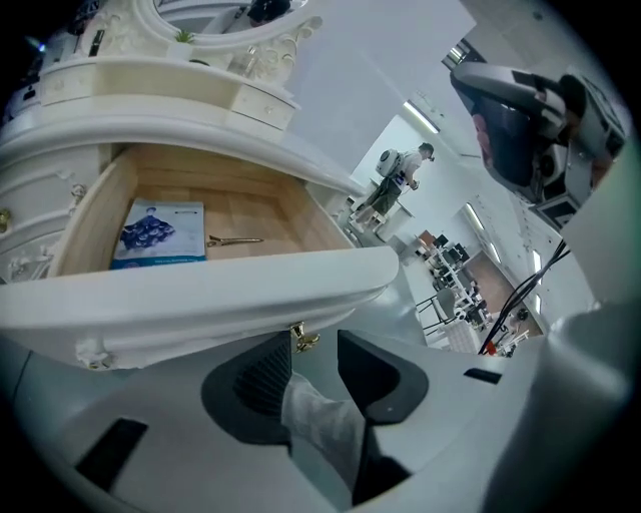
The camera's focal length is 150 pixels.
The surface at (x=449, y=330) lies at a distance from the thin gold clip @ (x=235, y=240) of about 2.628 meters.
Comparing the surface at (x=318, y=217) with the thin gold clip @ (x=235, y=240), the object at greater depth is the surface at (x=318, y=217).
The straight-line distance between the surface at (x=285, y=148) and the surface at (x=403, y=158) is 2.169 meters.
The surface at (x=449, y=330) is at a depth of 1.609 meters.
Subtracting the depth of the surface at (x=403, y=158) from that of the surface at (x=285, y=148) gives -1.458 meters.
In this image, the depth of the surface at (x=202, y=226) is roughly 0.182 meters.
